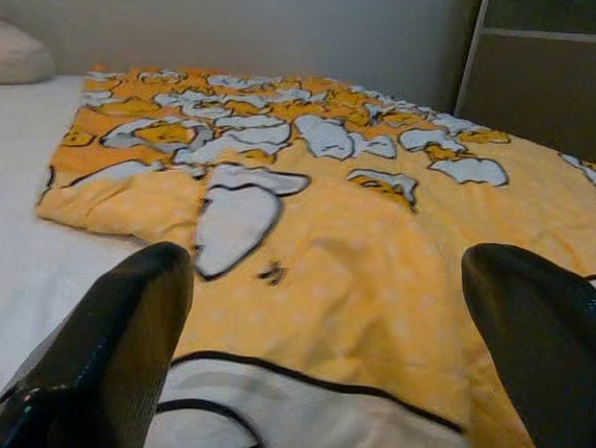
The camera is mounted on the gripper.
[INFO] distance from camera to the surface at (547, 241): 470 mm
[INFO] depth reading for the surface at (244, 89): 1087 mm
[INFO] the surface at (451, 217) depth: 489 mm
[INFO] farther of the surface at (573, 289) and the surface at (367, 235): The surface at (367, 235)
[INFO] distance from camera to the surface at (4, 322): 304 mm
